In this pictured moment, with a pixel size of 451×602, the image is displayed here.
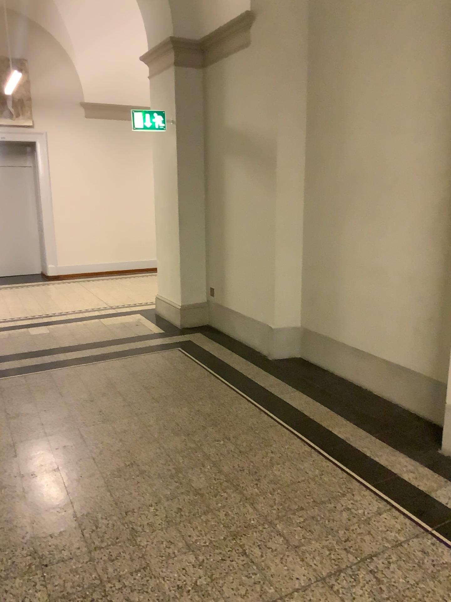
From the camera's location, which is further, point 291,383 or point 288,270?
point 288,270

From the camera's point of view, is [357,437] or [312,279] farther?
[312,279]

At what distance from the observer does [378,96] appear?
11.5 feet

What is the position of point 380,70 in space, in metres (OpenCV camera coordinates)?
(1.08, -1.55, 3.45)

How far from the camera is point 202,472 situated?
2.78m

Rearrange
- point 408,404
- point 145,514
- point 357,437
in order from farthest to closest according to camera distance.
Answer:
point 408,404
point 357,437
point 145,514

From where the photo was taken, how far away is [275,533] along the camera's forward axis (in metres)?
2.28

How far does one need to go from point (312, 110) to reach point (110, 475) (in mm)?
3219

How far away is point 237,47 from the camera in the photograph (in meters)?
4.74

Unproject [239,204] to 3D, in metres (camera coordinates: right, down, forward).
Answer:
(0.15, -0.88, 4.91)

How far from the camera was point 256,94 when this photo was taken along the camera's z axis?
4.43m

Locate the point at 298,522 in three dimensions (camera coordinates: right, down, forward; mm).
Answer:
(349, 1075, 2361)

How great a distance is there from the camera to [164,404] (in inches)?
144

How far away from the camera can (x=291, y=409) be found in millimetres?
3572

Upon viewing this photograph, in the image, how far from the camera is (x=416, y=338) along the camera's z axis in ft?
11.3

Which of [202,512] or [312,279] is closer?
[202,512]

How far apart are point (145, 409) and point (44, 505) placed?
115cm

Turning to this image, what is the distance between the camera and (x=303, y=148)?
14.2 feet

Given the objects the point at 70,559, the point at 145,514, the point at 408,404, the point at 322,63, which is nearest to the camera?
the point at 70,559

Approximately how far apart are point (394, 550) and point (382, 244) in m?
2.10

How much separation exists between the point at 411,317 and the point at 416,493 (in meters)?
1.29

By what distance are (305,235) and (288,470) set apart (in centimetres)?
227

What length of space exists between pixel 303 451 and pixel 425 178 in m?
1.89
